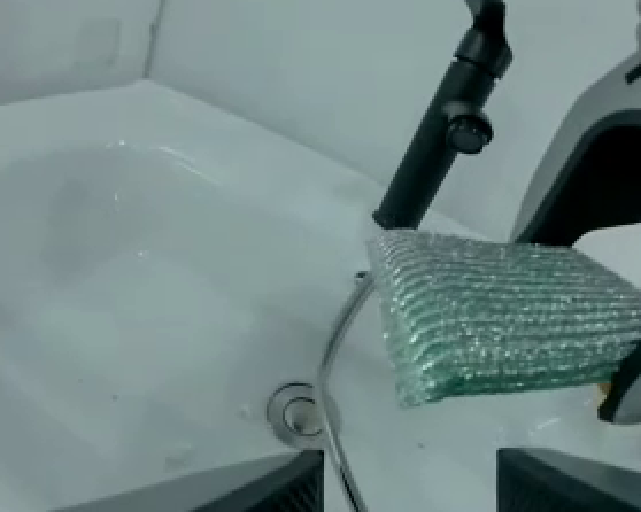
1. Estimate how far from the lens the surface at (x=272, y=47) is. (Unit: millimeters)
382
2. Locate a drain and estimate the distance from the camera (millimeters). Don't guess: give "N/A" if it isn't shown.
(x=292, y=414), 257 mm
3. Quick one: depth of the surface at (x=217, y=414) in millimeters?
244
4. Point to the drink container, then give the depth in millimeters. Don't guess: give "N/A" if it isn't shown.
N/A
